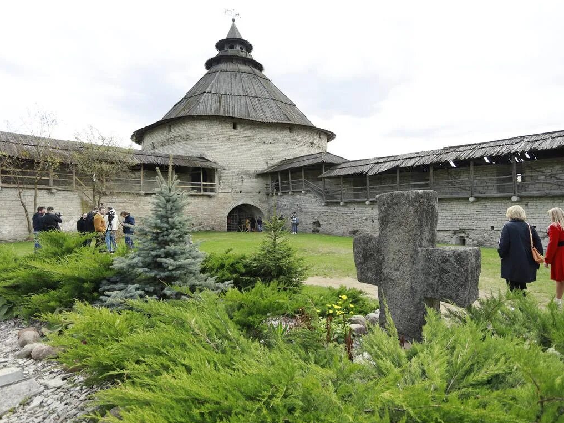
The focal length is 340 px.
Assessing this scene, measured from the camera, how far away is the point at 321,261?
9.30 meters

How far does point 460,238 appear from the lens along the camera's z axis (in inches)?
537

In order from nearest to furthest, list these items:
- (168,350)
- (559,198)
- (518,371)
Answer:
(518,371)
(168,350)
(559,198)

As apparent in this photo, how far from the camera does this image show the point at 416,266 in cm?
263

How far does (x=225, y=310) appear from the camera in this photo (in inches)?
98.2

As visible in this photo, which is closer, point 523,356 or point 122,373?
point 523,356

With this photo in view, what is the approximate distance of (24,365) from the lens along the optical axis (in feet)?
9.98

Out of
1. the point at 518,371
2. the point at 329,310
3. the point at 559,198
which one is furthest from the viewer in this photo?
the point at 559,198

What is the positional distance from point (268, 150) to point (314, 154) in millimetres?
4796

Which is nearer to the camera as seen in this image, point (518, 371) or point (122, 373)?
point (518, 371)

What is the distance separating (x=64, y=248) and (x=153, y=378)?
4.21 metres

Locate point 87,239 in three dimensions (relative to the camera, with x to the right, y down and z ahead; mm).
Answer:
(-3086, 439, 5747)

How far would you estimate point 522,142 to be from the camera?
37.6 ft

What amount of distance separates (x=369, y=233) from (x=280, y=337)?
1.50 m

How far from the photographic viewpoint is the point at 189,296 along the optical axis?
11.2 feet

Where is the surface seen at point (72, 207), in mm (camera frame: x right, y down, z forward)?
(-9802, -202, 16962)

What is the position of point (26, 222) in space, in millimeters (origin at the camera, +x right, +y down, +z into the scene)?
(-10917, 435, 15605)

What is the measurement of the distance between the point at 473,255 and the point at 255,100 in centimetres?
2440

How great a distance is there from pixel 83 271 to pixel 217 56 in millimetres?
27974

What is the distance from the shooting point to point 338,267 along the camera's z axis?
8306mm

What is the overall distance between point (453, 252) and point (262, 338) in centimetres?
153

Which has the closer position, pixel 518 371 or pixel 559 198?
pixel 518 371

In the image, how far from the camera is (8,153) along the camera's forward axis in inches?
569
